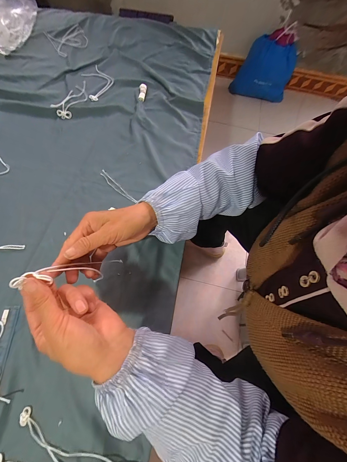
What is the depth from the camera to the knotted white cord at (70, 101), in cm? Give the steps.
Edge pixels: (50, 107), (85, 80)
Real span across the line of sight ≈ 12.1 cm
Span in the image = sqrt((85 - 50)^2 + (107 - 80)^2) = 44 px
Focal length ≈ 200 px
Distance from the camera = focal length * real span / span in the image = 200 * 12.1 / 44 = 55.0 cm
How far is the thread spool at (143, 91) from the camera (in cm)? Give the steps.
Edge pixels: (143, 83), (141, 101)
Real span across the line of sight ≈ 5.1 cm
Span in the image = sqrt((143 - 141)^2 + (101 - 83)^2) = 18 px
Distance from the camera = focal length * real span / span in the image = 200 * 5.1 / 18 = 56.7 cm
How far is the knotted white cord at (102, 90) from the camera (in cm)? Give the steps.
Edge pixels: (110, 76), (89, 99)
Real span across the line of sight ≈ 9.3 cm
Span in the image = sqrt((110 - 89)^2 + (99 - 76)^2) = 31 px
Distance from the camera = focal length * real span / span in the image = 200 * 9.3 / 31 = 60.0 cm
